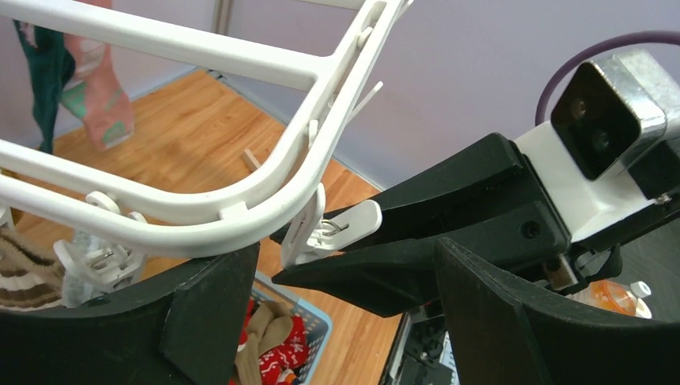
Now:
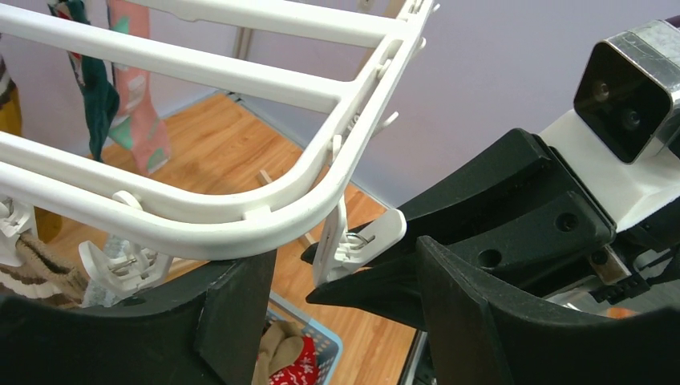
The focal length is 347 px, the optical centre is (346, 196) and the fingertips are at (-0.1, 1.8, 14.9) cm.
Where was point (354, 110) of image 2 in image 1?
[332, 88]
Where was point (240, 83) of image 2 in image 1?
[216, 60]
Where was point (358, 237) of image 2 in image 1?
[331, 223]
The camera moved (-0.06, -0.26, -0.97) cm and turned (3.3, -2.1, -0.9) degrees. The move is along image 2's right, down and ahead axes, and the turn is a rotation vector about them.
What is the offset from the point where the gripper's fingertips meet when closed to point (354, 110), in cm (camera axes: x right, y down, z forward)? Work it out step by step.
In image 1: (332, 88)
Lens distortion: small
Corrected for the turn = (332, 88) rotated by (-3.3, 2.1, 0.9) degrees = (346, 110)
Parallax in x = 346 - 354 = -8 px, too small to triangulate
Depth ≈ 14.8 cm
Right of the camera = (x - centre x) * depth / focal length = (354 - 346) * 14.8 / 347 = 0.3 cm
Down from the camera = (y - centre y) * depth / focal length = (110 - 196) * 14.8 / 347 = -3.7 cm
Offset = (right, down, depth) - fingertips = (0.3, -3.7, 14.8) - (-0.1, 1.8, 14.9) = (0.4, -5.5, -0.1) cm
Between the fingers? no
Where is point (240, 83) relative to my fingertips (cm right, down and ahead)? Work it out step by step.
In image 1: (216, 60)
Lens distortion: small
Corrected for the turn = (216, 60) rotated by (-3.3, 2.1, 0.9) degrees = (235, 82)
Parallax in x = 235 - 240 = -5 px, too small to triangulate
Depth ≈ 17.9 cm
Right of the camera = (x - centre x) * depth / focal length = (240 - 346) * 17.9 / 347 = -5.5 cm
Down from the camera = (y - centre y) * depth / focal length = (83 - 196) * 17.9 / 347 = -5.8 cm
Offset = (right, down, depth) - fingertips = (-5.5, -5.8, 17.9) - (-0.1, 1.8, 14.9) = (-5.4, -7.6, 3.0) cm
Between the fingers? no
